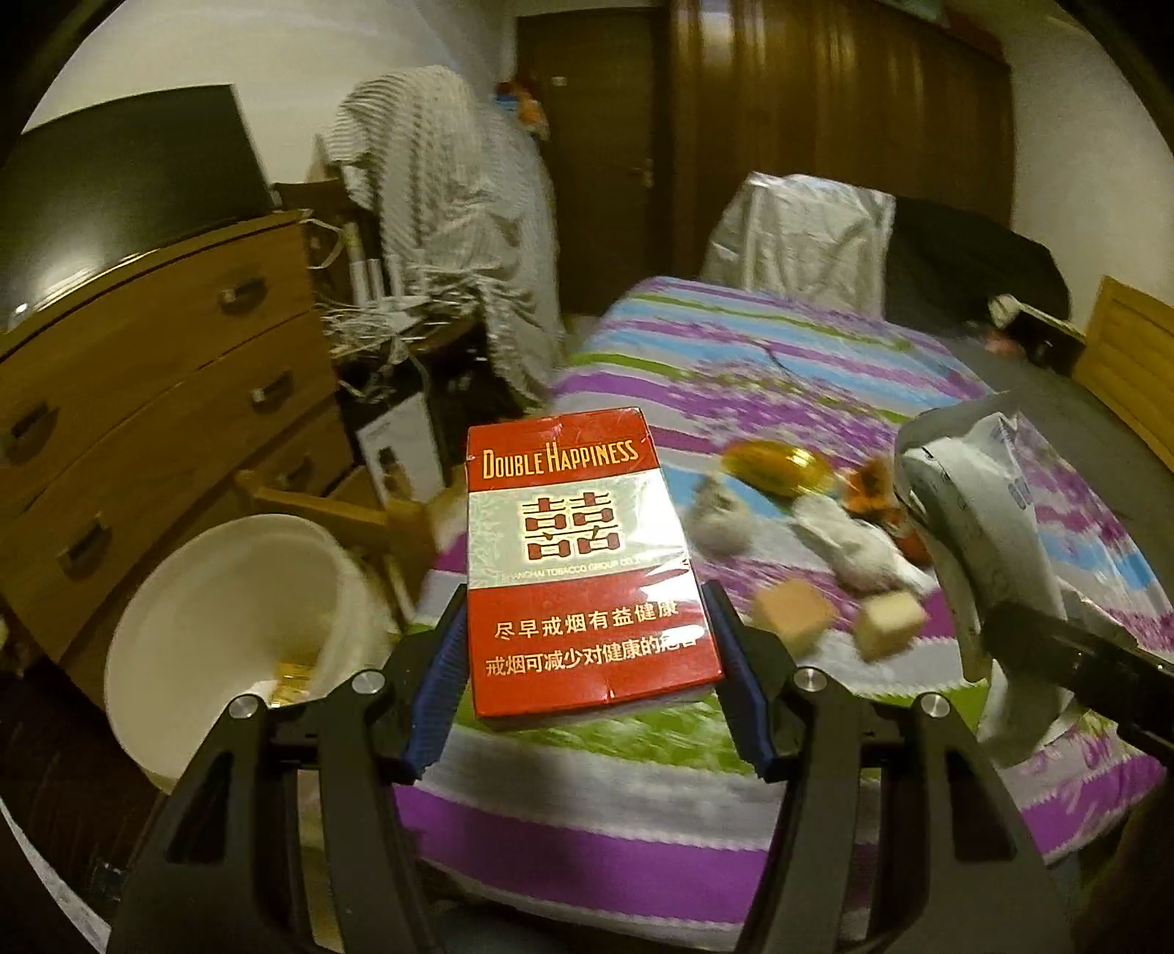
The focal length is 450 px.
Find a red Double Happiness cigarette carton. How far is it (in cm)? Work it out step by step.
Location: (584, 558)
Endpoints: (467, 577), (687, 549)
Size in pixels = sqrt((687 - 467)^2 + (577 - 549)^2) = 222 px
True size: about 5.5 cm
Distance from the camera = focal length * true size / size in pixels = 450 * 5.5 / 222 = 11.1 cm
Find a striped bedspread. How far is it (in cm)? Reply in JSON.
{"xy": [808, 368], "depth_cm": 70.4}
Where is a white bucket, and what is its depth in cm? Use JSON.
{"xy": [221, 632], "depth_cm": 31.1}
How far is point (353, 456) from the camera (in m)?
0.929
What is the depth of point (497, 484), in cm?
12.3
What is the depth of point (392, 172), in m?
1.058
